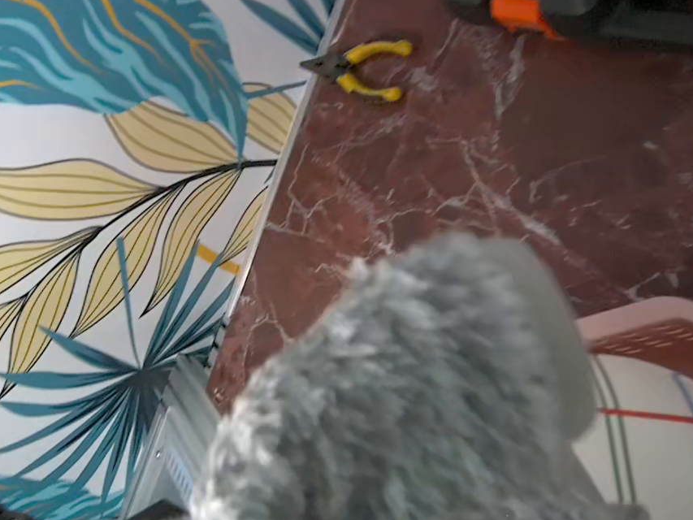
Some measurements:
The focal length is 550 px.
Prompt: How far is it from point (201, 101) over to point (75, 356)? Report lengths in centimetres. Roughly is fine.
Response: 34 cm.

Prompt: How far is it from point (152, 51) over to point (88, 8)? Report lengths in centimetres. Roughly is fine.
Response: 8 cm.

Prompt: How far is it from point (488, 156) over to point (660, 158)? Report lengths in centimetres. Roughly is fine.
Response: 11 cm.

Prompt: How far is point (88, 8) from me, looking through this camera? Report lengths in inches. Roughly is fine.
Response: 19 in.

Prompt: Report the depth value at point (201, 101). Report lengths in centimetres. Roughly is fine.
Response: 61 cm.

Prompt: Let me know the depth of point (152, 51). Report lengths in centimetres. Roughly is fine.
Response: 55 cm.

